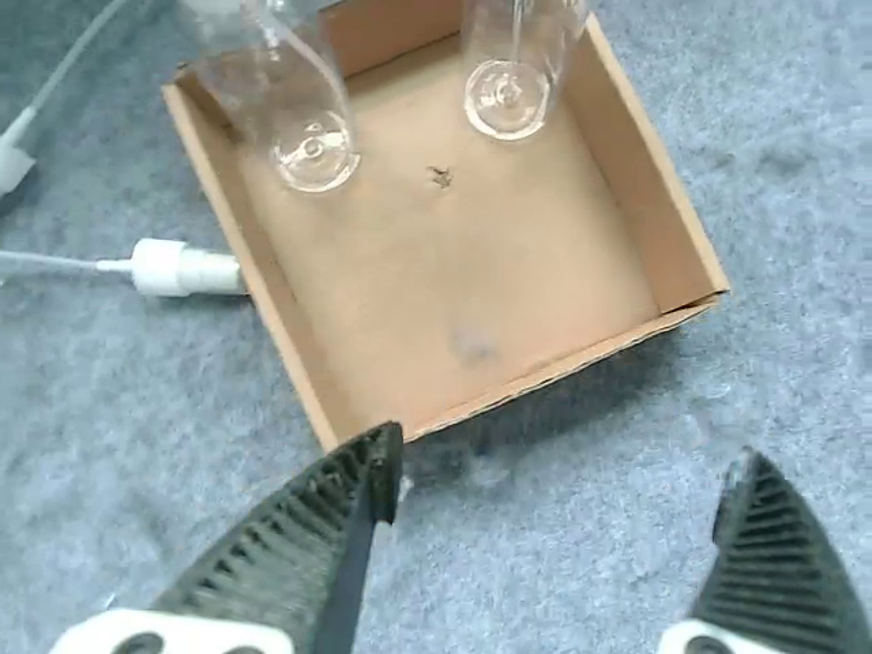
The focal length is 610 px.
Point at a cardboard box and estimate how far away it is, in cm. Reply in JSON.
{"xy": [418, 303], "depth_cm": 25.8}
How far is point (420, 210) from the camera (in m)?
0.263
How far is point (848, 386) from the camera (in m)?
0.258
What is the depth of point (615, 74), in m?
0.230
